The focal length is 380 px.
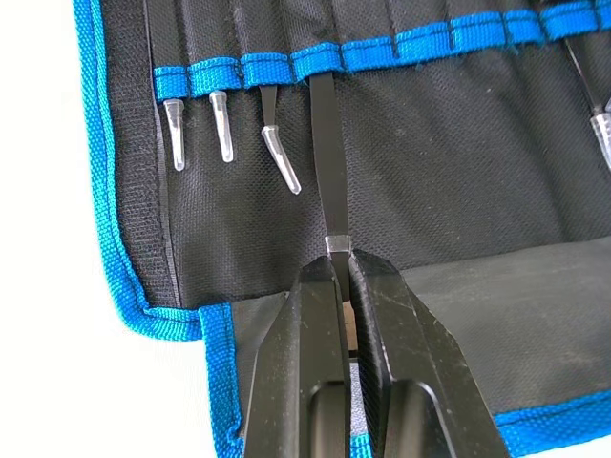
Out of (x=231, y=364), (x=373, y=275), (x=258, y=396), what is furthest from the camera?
(x=231, y=364)

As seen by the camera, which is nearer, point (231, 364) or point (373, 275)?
point (373, 275)

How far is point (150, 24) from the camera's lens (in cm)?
11.8

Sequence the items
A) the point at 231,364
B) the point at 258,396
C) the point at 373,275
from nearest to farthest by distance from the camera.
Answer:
the point at 258,396 < the point at 373,275 < the point at 231,364

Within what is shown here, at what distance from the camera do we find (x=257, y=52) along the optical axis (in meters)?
0.119

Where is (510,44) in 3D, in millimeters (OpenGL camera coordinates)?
(70, 62, -126)

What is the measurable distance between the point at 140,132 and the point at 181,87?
20mm

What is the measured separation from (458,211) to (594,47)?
7.6 centimetres

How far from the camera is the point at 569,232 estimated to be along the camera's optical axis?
126mm

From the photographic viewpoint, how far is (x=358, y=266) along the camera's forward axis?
0.279 feet

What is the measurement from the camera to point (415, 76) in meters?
0.126

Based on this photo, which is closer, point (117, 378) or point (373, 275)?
point (373, 275)

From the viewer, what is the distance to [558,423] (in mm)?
114

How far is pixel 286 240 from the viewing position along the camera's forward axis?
4.64 inches

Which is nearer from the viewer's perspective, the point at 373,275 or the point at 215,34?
the point at 373,275

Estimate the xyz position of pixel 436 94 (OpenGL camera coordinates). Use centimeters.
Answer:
(4.4, 4.5, -12.6)

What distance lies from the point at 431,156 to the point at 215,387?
10.0cm

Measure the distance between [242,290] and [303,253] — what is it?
22 mm

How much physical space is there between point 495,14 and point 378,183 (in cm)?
7.1

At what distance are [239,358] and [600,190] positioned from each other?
132 millimetres

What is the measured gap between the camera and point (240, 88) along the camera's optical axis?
0.393 feet

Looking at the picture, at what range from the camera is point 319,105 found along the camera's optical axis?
4.74 inches

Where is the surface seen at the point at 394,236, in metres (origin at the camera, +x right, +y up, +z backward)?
(0.028, -0.003, -0.119)
